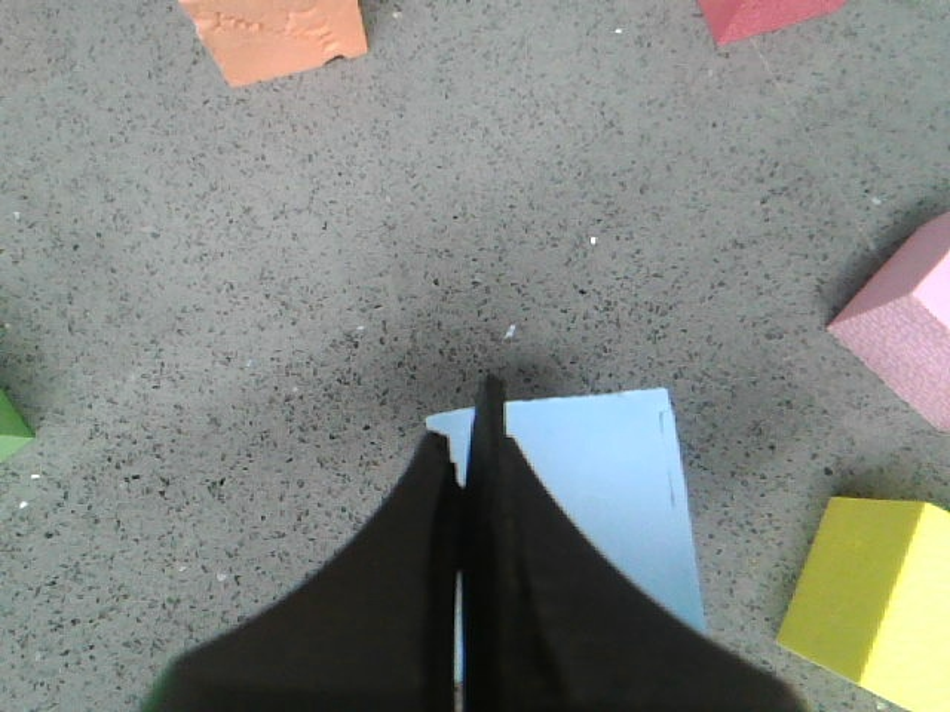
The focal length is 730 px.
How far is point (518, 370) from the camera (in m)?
0.295
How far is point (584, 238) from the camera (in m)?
0.307
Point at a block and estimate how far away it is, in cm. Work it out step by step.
Position in the image: (259, 40)
Edge pixels: (204, 43), (365, 43)
Size in the image = 365 − 204 = 161 px
Actual size ≈ 6.6 cm
Distance = focal length × actual size / size in the image = 730 × 6.6 / 161 = 29.9 cm
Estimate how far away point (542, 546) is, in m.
0.084
